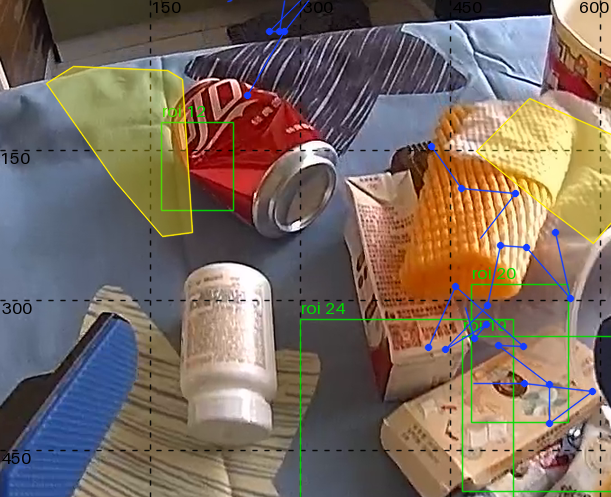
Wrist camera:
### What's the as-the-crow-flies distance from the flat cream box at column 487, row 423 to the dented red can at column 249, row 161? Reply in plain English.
The flat cream box at column 487, row 423 and the dented red can at column 249, row 161 sit about 199 millimeters from each other.

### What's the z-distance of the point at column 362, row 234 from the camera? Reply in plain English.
The point at column 362, row 234 lies at roughly 278 millimeters from the camera.

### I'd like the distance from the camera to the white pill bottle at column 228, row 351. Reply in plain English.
From the viewpoint of this photo, the white pill bottle at column 228, row 351 is 249 millimeters away.

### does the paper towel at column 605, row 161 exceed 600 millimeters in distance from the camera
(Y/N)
N

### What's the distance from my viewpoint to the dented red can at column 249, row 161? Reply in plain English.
Looking through the camera, the dented red can at column 249, row 161 is about 329 millimeters away.

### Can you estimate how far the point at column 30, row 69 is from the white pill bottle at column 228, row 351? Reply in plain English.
In the real scene, the white pill bottle at column 228, row 351 and the point at column 30, row 69 are separated by 1520 millimeters, point to point.

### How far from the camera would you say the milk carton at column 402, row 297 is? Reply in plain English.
The milk carton at column 402, row 297 appears at a camera distance of 258 millimeters.

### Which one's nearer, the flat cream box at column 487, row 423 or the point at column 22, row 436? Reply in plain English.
Of the two, the flat cream box at column 487, row 423 and the point at column 22, row 436, the one nearest the camera is the point at column 22, row 436.

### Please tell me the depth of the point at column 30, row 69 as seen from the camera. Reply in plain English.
The point at column 30, row 69 is at a depth of 1431 millimeters.

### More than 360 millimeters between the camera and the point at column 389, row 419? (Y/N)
N

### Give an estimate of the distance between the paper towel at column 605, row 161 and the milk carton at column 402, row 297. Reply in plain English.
The direct distance between the paper towel at column 605, row 161 and the milk carton at column 402, row 297 works out to 134 millimeters.

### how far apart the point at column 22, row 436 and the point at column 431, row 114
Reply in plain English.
Measured point to point, the point at column 22, row 436 and the point at column 431, row 114 are 388 millimeters apart.

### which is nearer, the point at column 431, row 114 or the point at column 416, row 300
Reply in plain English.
Comparing how far the point at column 431, row 114 and the point at column 416, row 300 are from the camera, the nearer is the point at column 416, row 300.

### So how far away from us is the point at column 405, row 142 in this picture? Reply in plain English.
Seen from the camera, the point at column 405, row 142 lies at a depth of 395 millimeters.

